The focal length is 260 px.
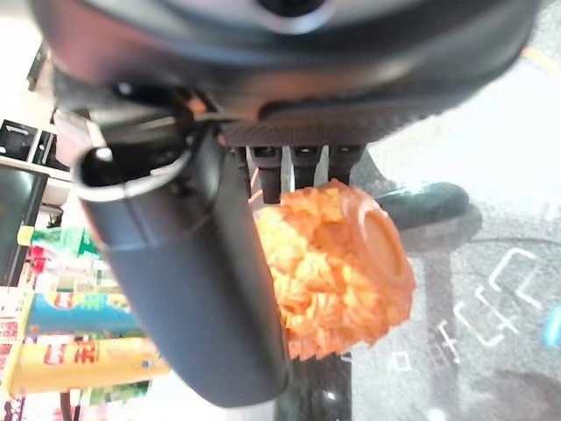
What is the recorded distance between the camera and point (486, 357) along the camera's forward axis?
142 mm

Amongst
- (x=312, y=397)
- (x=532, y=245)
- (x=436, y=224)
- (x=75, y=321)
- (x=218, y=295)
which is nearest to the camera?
(x=218, y=295)

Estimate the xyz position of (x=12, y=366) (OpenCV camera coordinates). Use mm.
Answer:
(-308, 170, 299)

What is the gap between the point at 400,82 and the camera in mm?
49

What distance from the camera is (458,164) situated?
17.1cm

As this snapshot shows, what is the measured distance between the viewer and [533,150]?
0.142m

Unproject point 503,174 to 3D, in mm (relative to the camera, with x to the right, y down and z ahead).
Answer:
(127, -26, 151)

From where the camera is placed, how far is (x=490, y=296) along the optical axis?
0.146 meters

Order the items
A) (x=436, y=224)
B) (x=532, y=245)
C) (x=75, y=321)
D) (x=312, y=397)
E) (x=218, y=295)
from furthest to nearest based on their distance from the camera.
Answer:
1. (x=75, y=321)
2. (x=312, y=397)
3. (x=436, y=224)
4. (x=532, y=245)
5. (x=218, y=295)

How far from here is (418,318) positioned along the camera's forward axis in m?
0.173

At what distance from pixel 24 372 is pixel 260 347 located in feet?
1.292

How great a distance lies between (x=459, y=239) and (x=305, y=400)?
0.611 feet

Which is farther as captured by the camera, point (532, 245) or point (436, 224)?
point (436, 224)

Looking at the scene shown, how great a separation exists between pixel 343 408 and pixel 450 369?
0.095 meters

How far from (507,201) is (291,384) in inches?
8.98

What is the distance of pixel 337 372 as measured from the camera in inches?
8.53

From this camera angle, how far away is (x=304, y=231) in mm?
118

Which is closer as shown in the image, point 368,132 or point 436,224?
point 368,132

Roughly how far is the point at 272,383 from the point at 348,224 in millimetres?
68

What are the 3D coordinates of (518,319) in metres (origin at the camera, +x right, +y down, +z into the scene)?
(0.122, 0.051, 0.134)

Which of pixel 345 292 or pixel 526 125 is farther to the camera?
pixel 526 125

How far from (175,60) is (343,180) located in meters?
0.096

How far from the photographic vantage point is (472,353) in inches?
5.81
